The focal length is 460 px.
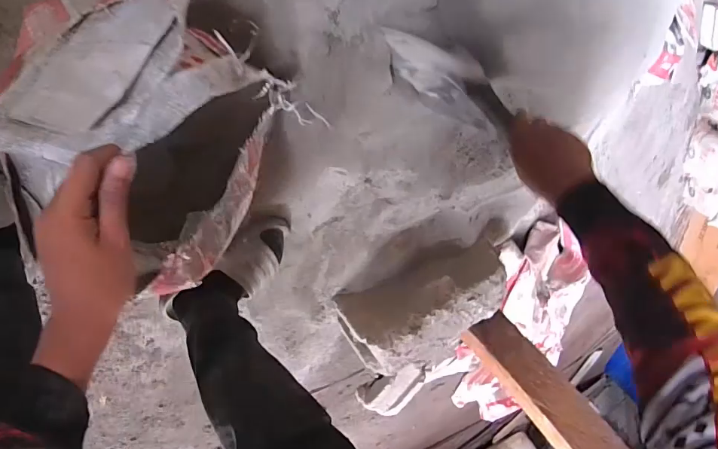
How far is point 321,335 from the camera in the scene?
3.599 feet

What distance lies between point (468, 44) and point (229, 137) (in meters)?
0.364

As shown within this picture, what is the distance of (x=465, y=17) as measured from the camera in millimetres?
578

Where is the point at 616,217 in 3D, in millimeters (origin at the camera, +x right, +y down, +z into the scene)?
(216, -7, 341)

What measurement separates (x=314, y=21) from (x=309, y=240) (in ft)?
1.524

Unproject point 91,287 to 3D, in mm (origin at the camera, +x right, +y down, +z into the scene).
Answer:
(-169, 41, 257)

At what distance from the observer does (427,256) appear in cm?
103.0

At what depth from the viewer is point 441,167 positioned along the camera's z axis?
873 millimetres

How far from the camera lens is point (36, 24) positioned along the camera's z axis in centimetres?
40.8

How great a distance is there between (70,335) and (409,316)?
73.1cm

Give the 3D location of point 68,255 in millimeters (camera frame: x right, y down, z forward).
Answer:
(-181, 19, 249)

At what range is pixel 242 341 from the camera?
691 mm

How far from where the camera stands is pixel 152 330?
82.5 cm

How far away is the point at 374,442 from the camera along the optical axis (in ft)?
5.068

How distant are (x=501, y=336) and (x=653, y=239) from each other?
713 millimetres

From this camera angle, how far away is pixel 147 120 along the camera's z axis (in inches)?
11.46
